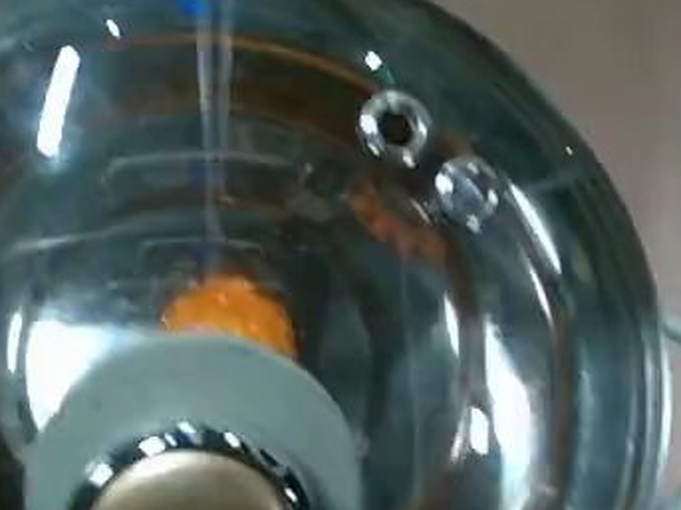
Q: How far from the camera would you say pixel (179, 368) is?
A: 12.8 cm.
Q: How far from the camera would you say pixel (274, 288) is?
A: 18.2 cm.
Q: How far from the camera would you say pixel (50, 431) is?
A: 12.8 cm.
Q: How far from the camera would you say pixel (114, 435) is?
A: 12.1 cm.
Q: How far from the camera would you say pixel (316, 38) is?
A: 17.6 cm.
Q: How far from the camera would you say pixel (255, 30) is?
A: 17.5 cm.
